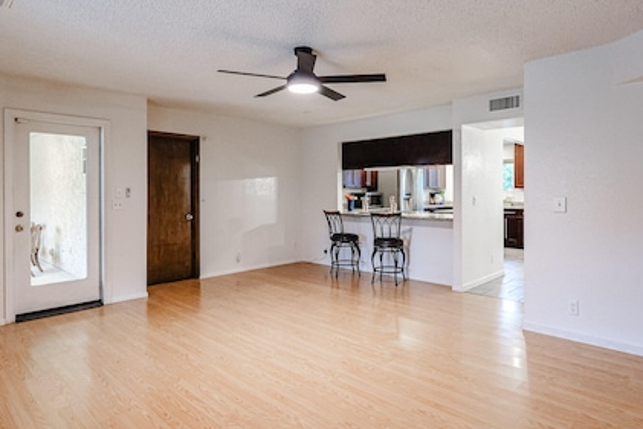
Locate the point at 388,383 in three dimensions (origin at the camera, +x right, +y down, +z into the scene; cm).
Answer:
(46, 114, 281)

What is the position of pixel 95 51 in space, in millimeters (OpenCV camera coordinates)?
(-1855, -1356, 3412)

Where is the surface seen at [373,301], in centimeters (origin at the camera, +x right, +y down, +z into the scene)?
(63, 102, 486)

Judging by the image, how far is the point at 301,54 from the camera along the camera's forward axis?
127 inches

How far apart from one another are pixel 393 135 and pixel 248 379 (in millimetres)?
4325

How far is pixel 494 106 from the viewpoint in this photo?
4.70 meters

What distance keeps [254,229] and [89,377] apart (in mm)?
4008

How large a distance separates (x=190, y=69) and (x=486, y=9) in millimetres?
2682

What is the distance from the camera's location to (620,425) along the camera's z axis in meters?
2.25

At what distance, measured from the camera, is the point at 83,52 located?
3452 millimetres

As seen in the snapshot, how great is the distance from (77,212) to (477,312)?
457 cm

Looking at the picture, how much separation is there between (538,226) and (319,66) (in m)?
2.50

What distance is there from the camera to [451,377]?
113 inches

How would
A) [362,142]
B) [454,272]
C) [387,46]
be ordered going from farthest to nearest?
[362,142] → [454,272] → [387,46]

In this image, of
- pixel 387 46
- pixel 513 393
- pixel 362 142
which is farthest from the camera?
pixel 362 142

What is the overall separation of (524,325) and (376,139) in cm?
356

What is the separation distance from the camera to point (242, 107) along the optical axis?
18.5 ft

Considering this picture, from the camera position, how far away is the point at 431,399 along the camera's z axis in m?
2.59

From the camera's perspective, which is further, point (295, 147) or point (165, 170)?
point (295, 147)

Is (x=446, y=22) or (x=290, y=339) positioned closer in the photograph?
(x=446, y=22)

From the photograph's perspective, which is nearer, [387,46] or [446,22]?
[446,22]

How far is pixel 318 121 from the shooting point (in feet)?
22.3

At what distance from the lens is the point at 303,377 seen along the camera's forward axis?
2.94 metres
